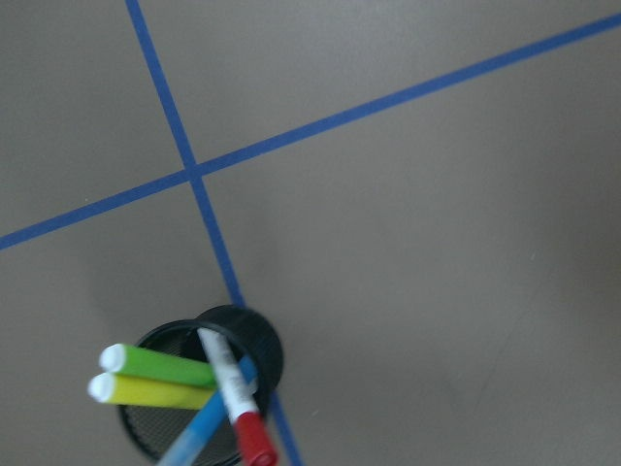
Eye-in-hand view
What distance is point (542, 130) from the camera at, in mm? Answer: 343 mm
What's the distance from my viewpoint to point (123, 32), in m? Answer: 0.365 m
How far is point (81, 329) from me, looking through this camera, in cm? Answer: 36.1 cm
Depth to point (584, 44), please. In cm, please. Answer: 34.3 cm
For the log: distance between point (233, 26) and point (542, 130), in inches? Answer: 10.1 in
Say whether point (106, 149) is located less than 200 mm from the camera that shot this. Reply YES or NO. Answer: NO
